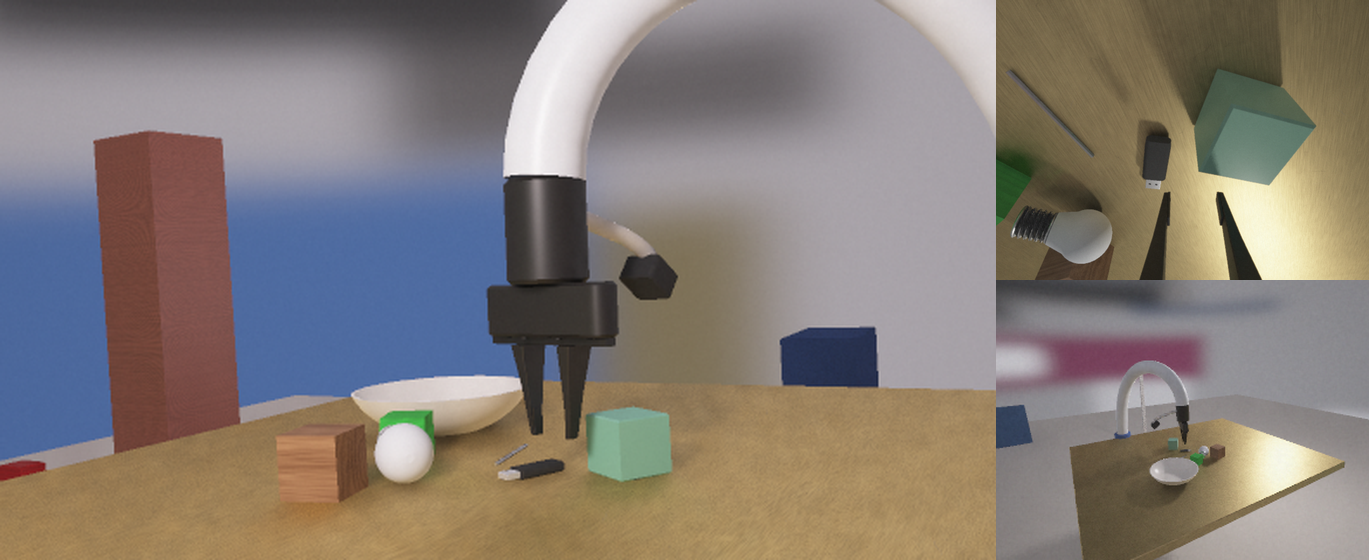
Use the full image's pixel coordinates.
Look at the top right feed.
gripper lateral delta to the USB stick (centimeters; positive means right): -2.6
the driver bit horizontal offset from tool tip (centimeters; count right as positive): -9.3
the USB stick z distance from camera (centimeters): 16.4
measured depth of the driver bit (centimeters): 14.3
